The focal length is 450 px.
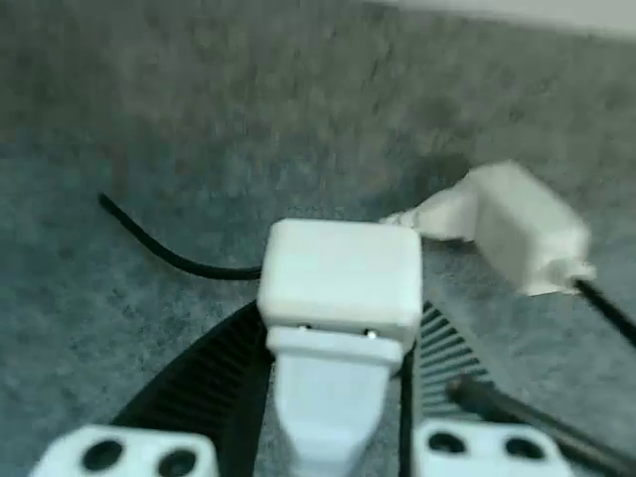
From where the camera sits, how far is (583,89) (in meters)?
0.209

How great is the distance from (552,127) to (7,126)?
23.8 centimetres

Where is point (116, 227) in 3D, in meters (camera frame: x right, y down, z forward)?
(-0.081, -0.005, 0.181)

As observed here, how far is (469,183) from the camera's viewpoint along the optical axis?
18.1 cm

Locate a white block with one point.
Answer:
(343, 283)

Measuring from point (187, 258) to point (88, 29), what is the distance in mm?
120

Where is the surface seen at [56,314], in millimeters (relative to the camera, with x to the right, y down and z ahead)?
(-99, 28, 170)

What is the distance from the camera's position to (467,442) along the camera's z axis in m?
0.073

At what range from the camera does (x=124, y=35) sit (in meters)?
0.207

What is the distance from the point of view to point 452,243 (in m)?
0.187

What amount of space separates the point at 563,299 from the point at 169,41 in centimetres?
20.5

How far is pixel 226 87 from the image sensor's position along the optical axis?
20.2cm

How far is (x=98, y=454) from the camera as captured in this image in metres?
0.071

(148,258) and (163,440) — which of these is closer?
(163,440)

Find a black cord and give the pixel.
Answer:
(605, 310)

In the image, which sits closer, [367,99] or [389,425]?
[389,425]

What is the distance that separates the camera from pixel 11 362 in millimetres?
165

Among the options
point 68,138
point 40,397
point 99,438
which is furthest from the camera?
point 68,138

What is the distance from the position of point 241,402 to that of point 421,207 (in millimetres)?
119
